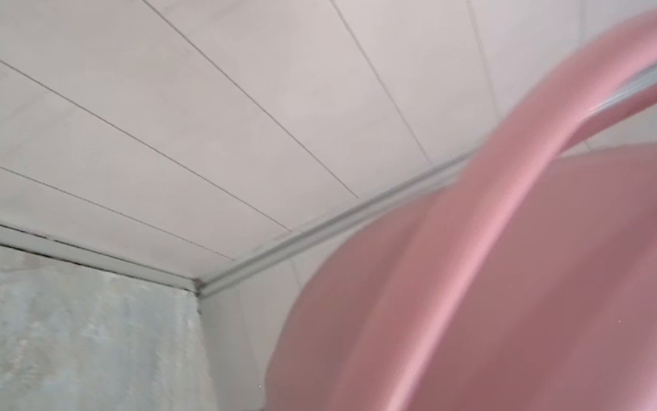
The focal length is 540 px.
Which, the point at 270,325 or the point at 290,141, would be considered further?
the point at 270,325

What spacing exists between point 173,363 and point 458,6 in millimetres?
613

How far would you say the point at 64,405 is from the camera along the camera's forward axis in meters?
0.610

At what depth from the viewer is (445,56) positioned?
652 mm

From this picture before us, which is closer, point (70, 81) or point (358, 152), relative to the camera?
point (70, 81)

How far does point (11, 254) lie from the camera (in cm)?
60.6

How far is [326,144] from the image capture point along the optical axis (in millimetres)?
742

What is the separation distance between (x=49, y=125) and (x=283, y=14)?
260mm

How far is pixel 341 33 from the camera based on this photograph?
0.551 metres

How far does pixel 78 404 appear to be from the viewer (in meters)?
0.630

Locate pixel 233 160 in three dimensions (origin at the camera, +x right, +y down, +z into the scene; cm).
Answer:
(-12.8, -5.6, 70.2)

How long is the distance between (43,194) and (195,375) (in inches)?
15.06

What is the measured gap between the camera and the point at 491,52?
2.219 ft

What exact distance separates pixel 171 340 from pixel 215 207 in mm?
207

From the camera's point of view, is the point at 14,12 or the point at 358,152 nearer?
the point at 14,12

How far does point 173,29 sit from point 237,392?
668 millimetres

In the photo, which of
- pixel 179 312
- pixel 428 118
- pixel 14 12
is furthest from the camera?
pixel 179 312

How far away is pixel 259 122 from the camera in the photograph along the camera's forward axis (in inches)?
25.42

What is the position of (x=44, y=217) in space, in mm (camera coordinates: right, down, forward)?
(-361, 14, 657)

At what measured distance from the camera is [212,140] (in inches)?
25.40

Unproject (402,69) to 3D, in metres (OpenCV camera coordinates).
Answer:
(0.085, -0.152, 0.645)

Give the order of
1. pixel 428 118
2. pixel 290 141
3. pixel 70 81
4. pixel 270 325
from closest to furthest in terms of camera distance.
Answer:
1. pixel 70 81
2. pixel 290 141
3. pixel 428 118
4. pixel 270 325

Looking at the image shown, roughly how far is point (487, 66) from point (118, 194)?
0.498 meters
